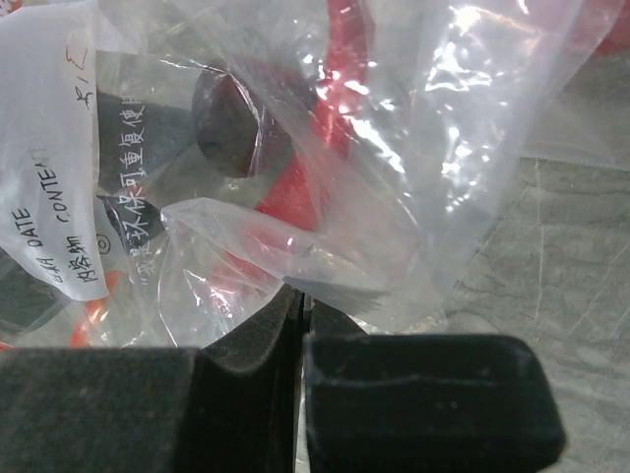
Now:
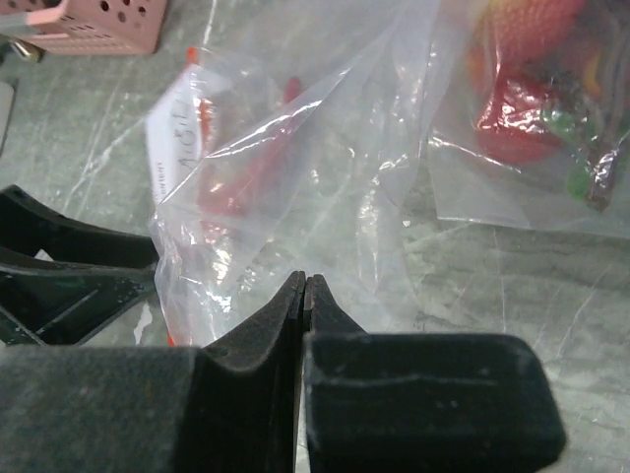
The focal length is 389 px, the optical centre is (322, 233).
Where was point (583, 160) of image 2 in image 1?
out of view
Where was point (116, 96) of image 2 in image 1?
out of view
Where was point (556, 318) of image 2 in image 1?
[616, 287]
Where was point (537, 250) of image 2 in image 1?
[600, 191]
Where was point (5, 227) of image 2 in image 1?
out of view
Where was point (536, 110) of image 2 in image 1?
out of view
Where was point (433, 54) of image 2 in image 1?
out of view
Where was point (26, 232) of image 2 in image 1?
out of view
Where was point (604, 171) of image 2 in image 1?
out of view
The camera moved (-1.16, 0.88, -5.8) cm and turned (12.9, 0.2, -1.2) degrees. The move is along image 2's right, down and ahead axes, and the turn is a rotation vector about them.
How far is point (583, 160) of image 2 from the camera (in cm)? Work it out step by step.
Same point in image 1: out of view, so can't triangulate
Depth by eye ~ 13.4 cm
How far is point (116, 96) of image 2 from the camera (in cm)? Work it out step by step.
Same point in image 1: out of view, so can't triangulate
Depth by eye ~ 39.2 cm
